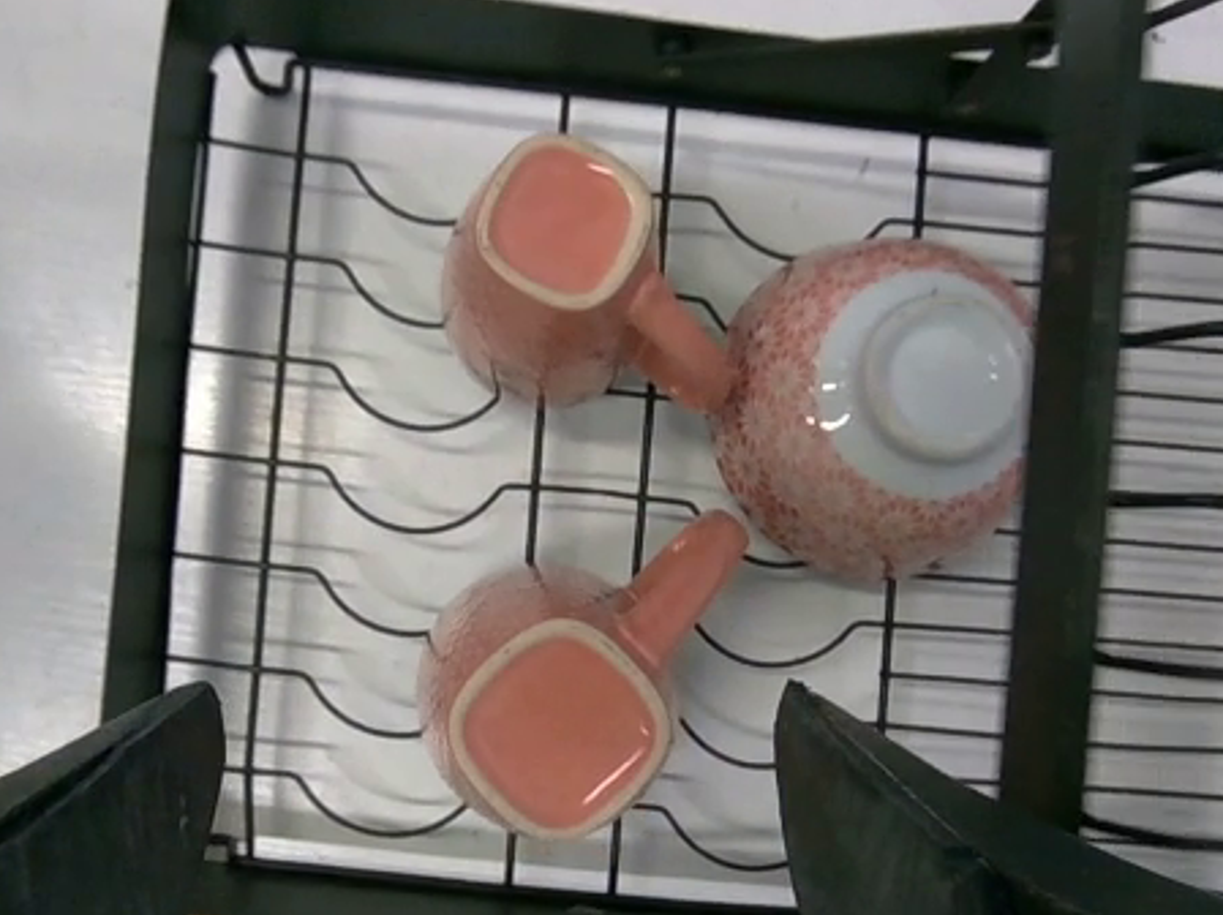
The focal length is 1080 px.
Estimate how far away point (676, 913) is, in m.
0.36
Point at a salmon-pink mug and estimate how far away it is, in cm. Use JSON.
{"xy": [559, 300], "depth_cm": 27.8}
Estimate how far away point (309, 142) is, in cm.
38.1
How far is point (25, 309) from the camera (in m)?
0.39
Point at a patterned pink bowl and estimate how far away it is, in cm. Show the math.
Pixel: (870, 426)
Edge pixels: (863, 579), (876, 241)
Apparent size = sqrt((876 - 863)^2 + (579 - 241)^2) = 338 px
True size: about 10.8 cm
Depth = focal length * true size / apparent size = 1080 * 10.8 / 338 = 34.5 cm
